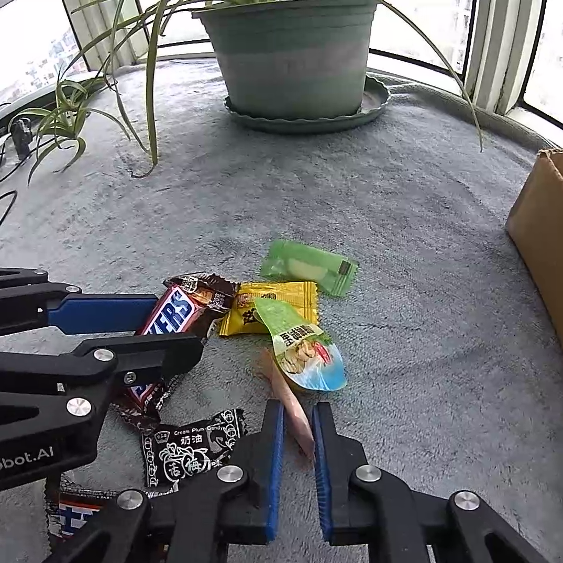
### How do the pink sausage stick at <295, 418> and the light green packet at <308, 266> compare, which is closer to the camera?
pink sausage stick

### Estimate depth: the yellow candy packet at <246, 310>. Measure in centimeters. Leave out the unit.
14.8

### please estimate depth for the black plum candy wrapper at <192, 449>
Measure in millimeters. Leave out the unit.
120

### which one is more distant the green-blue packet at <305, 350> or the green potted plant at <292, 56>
green potted plant

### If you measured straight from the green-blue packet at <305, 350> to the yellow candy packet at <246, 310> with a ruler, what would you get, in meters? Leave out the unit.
0.037

